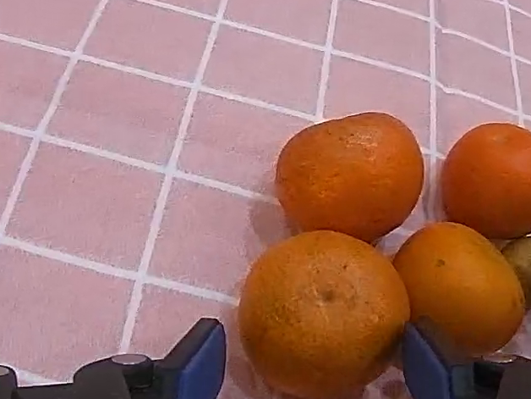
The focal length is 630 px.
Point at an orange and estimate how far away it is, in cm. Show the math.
Location: (321, 298)
Opposite edges: (284, 392), (353, 238)
Span in the image = sqrt((353 - 284)^2 + (392 - 238)^2) = 169 px
True span ≈ 4.4 cm
Depth = focal length * true span / span in the image = 630 * 4.4 / 169 = 16.4 cm
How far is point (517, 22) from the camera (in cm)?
31.5
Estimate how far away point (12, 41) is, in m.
0.215
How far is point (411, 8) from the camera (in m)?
0.290
